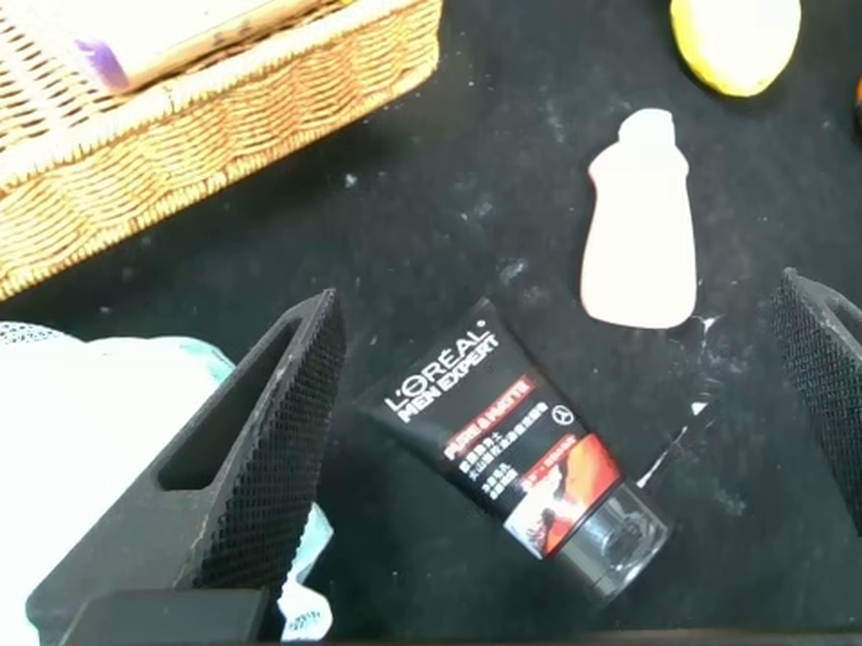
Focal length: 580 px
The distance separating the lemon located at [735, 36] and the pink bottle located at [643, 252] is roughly 0.142 meters.
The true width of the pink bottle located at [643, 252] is 0.051 meters.
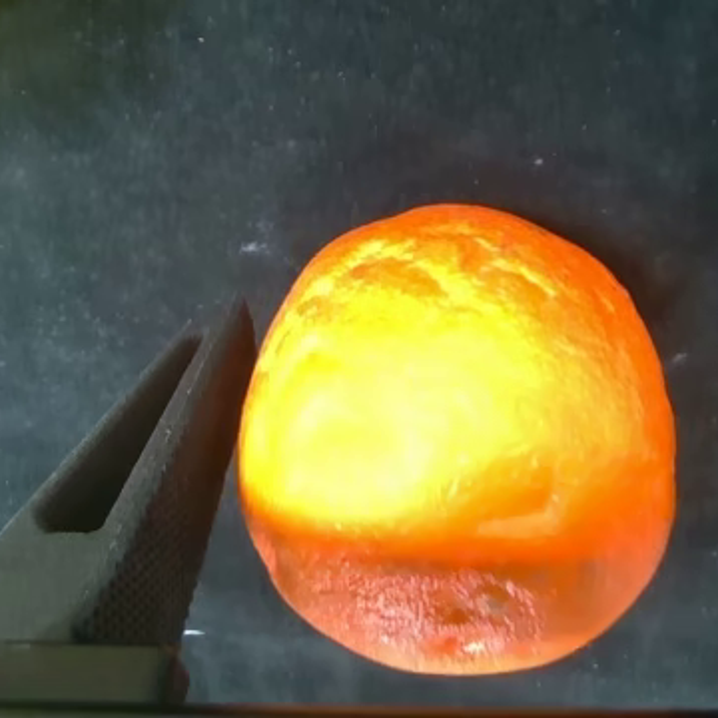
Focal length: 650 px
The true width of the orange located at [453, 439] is 0.062 meters.
